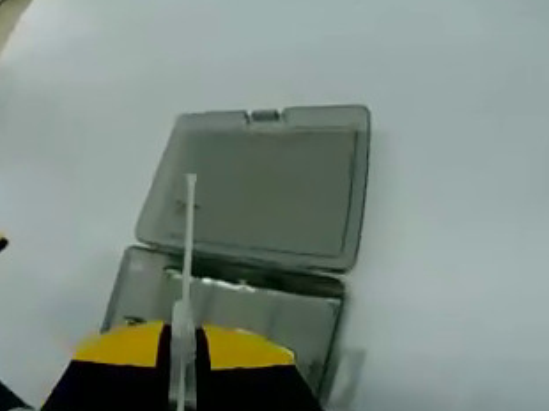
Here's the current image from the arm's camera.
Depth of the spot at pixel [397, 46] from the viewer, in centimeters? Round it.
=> Around 29 cm
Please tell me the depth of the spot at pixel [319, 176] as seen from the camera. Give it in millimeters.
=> Around 255 mm
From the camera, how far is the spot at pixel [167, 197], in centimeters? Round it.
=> Around 28 cm
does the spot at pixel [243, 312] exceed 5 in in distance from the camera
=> Yes
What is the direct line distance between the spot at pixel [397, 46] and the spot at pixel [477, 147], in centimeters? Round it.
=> Around 11 cm
